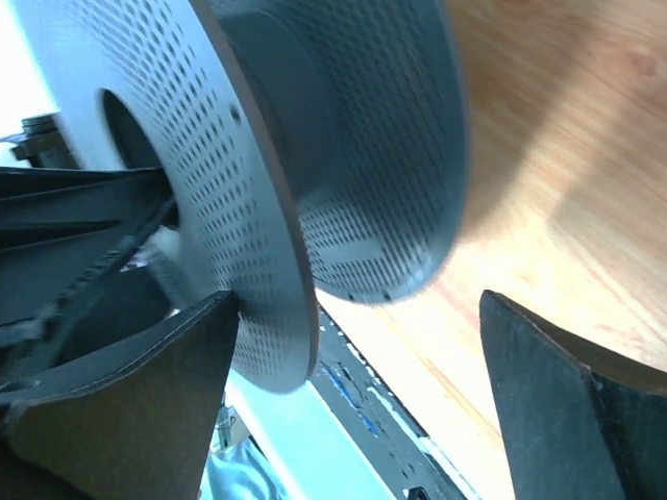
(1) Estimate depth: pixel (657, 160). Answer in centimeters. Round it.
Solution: 13 centimeters
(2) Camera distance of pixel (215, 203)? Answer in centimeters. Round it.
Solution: 13 centimeters
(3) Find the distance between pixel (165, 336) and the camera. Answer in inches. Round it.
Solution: 4 inches
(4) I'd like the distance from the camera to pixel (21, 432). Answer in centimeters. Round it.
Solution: 6 centimeters
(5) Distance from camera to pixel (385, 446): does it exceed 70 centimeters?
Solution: Nope
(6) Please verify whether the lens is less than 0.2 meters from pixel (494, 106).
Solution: Yep
